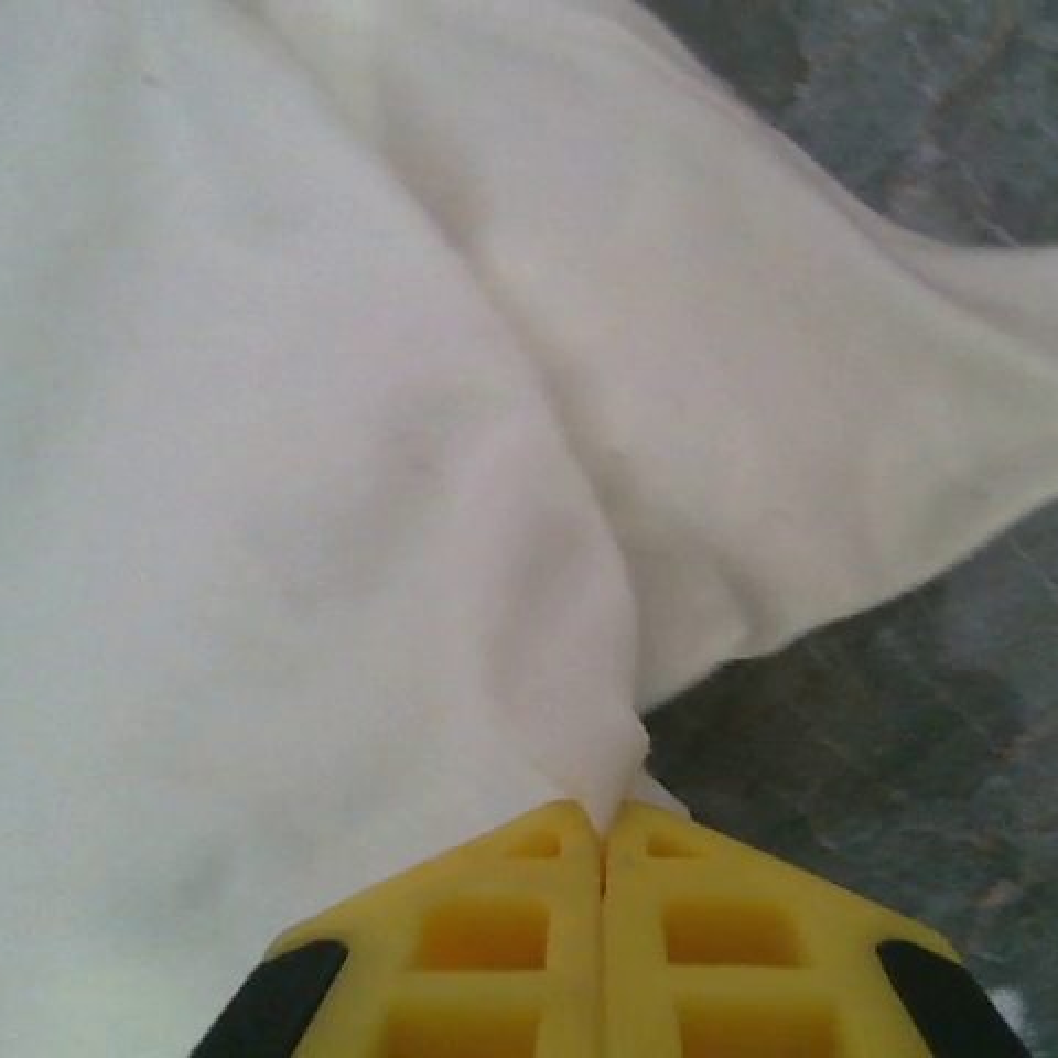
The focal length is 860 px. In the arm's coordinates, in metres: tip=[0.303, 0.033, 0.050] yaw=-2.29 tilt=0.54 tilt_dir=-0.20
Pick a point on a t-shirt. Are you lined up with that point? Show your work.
T-shirt: pixel (225, 441)
Spot straight below the gripper: (682, 760)
Gap right in the picture ~ -0.071 m
Gap up in the picture ~ 0.048 m
Picture right, in the arm's axes = (cos(yaw), sin(yaw)) = (cos(-2.29), sin(-2.29)) = (-0.659, -0.752)
Picture up, in the arm's axes = (-sin(yaw), cos(yaw)) = (0.752, -0.659)
Move = gap right * picture right + gap up * picture up = -0.071 * (-0.659, -0.752) + 0.048 * (0.752, -0.659) = (0.083, 0.022) m
New position = tip + move = (0.303, 0.033) + (0.083, 0.022) = (0.386, 0.055) m
Distance to move = sqrt(0.083**2 + 0.022**2) = 0.086 m
Lined up (within 0.02 m)? 0.086 >= 0.02, so no
